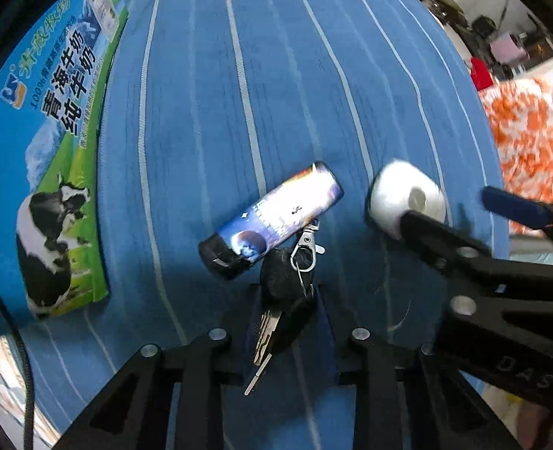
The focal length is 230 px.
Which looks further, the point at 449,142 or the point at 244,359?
the point at 449,142

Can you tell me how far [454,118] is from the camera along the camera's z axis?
0.520 feet

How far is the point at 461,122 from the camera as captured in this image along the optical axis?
0.523ft

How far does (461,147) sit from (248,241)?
0.21 meters

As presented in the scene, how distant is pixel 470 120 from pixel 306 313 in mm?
256

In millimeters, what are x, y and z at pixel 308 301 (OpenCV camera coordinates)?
(18, 43, 124)

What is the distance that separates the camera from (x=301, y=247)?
0.422 feet

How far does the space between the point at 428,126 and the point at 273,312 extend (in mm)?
191

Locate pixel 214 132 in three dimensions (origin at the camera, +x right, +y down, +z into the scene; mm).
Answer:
(-40, -59, 135)

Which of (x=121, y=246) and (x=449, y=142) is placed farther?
(x=449, y=142)

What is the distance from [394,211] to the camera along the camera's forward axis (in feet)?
0.40

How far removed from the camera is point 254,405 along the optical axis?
0.13 meters

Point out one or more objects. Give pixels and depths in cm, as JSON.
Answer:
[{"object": "spool", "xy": [405, 200], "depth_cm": 12.3}, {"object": "space-printed lighter", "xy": [274, 219], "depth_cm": 11.8}]

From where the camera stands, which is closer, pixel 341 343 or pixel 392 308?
pixel 341 343

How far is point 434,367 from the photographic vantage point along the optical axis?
5.0 centimetres

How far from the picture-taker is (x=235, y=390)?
0.432 ft

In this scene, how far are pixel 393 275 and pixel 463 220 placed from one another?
0.301 feet

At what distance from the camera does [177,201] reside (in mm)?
131
